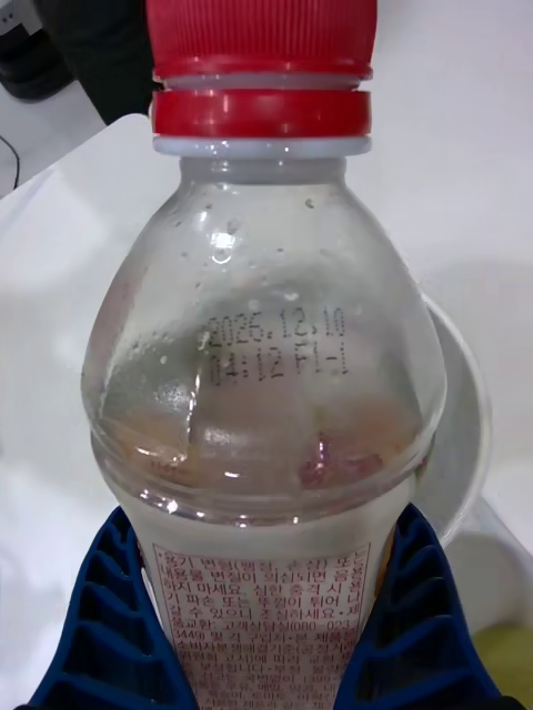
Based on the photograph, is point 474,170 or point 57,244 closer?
point 474,170

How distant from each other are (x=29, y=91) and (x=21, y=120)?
0.128 m

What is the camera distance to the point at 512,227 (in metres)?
0.519

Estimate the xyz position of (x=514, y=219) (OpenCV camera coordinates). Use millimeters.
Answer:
(306, -169, 522)

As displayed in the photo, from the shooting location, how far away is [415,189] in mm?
560

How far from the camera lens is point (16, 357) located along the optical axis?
57.2cm

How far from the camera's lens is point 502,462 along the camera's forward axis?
439 mm

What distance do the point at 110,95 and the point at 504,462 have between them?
92.7 centimetres

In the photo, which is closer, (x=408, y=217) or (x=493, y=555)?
(x=493, y=555)

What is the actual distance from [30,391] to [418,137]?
0.612m

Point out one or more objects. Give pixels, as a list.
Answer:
- plastic bottle (267, 366)

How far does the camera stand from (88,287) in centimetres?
59.3

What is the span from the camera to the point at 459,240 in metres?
0.526

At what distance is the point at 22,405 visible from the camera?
0.547 meters

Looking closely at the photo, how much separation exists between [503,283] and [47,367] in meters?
0.567

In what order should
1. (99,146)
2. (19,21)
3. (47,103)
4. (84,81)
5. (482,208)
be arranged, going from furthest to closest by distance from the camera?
(47,103)
(19,21)
(84,81)
(99,146)
(482,208)

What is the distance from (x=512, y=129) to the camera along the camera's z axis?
565 mm

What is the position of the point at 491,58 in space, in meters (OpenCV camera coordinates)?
(0.323, -0.424, 0.607)
